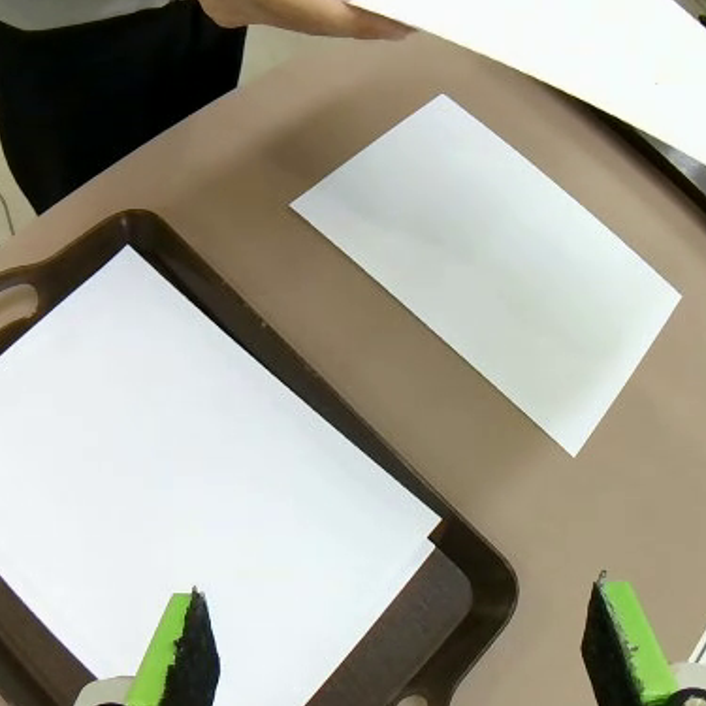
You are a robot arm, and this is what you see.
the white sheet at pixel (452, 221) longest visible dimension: 294 mm
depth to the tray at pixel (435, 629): 428 mm
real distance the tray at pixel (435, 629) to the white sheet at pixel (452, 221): 324 mm
